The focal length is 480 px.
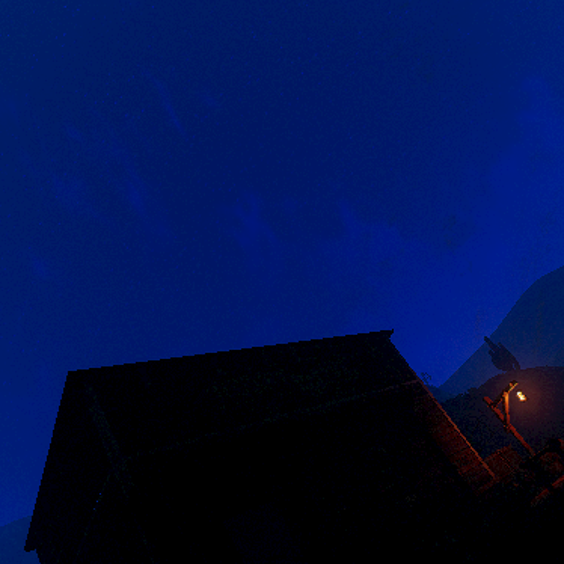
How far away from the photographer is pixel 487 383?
109 feet

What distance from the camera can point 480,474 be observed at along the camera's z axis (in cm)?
1332

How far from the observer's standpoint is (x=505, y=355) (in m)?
37.9

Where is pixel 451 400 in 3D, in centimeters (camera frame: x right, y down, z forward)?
(1225, 855, 3265)

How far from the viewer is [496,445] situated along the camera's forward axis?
2716cm

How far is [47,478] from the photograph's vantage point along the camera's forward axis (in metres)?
12.7

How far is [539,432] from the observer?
87.0 feet

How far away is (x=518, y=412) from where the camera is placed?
28.4 m

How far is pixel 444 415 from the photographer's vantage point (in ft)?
48.5

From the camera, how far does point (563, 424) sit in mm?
26494
